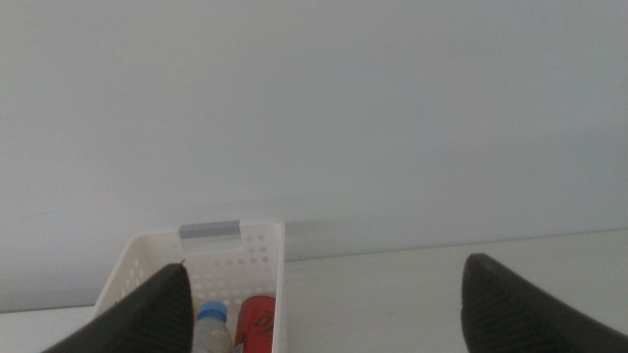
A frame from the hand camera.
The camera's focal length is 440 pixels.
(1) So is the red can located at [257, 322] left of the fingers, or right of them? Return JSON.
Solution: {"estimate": "left"}
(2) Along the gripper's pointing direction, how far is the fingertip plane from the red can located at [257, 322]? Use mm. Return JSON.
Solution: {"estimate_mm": 306}
